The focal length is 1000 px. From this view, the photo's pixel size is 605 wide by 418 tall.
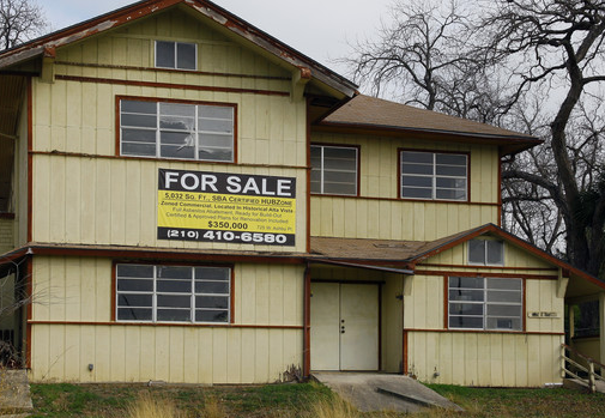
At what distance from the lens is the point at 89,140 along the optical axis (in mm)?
21028

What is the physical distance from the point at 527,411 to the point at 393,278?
5339mm

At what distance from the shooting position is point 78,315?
2065 cm

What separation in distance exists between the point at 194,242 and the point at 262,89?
12.3 ft

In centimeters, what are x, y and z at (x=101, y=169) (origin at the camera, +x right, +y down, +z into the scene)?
(-424, -83, 2101)

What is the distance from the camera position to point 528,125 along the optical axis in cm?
5036

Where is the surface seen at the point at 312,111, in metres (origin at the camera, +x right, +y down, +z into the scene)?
(0.23, -2.33, 23.94)

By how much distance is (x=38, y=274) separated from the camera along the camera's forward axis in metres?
20.5

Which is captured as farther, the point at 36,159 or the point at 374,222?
the point at 374,222

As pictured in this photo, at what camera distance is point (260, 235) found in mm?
21898

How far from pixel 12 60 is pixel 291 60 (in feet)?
19.3

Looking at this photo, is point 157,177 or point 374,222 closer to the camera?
point 157,177

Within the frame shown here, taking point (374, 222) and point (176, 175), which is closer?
point (176, 175)

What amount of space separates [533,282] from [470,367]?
2.62 metres

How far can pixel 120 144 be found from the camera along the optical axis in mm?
21236

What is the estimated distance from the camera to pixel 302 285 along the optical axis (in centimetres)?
2217

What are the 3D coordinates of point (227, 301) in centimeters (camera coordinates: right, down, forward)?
(-164, 200, 2168)

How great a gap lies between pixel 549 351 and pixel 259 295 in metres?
7.18

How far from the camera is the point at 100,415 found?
55.7ft

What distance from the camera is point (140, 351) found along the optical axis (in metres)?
21.0

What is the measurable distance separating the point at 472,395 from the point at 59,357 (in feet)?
28.6
